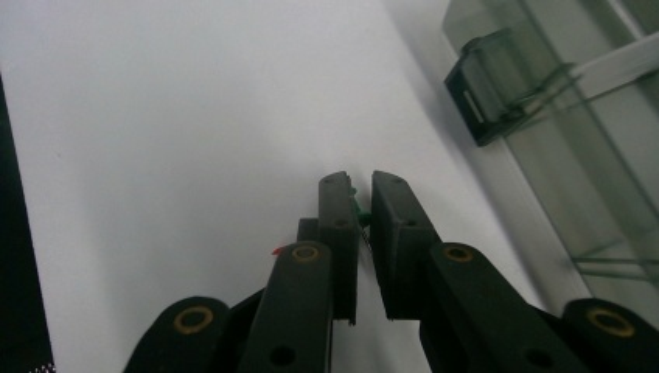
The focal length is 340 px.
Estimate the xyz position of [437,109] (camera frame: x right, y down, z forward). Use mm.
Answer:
(40, -28, 122)

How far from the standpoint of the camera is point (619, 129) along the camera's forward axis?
0.114 meters

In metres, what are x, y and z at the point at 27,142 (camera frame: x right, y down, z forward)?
(-0.118, -0.018, 0.131)

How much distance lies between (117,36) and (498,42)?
0.143 m

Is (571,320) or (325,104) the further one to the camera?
(325,104)

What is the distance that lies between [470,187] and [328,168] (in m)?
0.049

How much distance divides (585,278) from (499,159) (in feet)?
0.148

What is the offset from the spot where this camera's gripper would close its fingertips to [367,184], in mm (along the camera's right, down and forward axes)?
(5, -9, 6)

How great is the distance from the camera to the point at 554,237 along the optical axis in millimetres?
109

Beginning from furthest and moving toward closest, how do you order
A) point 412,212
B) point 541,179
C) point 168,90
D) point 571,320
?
point 168,90 → point 541,179 → point 412,212 → point 571,320

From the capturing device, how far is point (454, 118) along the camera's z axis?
0.120 metres

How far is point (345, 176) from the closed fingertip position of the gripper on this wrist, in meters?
0.021

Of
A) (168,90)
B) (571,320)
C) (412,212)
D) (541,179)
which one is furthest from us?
(168,90)

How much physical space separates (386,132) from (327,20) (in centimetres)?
5.2

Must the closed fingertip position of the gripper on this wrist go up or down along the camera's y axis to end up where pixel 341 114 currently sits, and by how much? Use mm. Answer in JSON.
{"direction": "up", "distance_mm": 35}

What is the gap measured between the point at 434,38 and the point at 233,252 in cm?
10.8

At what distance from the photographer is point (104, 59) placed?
136 mm

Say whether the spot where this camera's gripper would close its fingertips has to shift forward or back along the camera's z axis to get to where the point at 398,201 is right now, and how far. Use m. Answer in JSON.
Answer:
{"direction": "back", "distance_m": 0.030}

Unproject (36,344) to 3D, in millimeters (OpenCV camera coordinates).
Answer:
(-104, 56, 120)

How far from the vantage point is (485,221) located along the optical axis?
0.369 ft

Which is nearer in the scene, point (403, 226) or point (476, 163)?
point (403, 226)

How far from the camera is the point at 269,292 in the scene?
60 millimetres

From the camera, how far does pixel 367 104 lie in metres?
0.124

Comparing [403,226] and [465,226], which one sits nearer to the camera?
[403,226]

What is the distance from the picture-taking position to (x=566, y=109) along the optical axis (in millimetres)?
80

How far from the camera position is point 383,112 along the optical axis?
0.123 meters

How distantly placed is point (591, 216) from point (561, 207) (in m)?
0.013
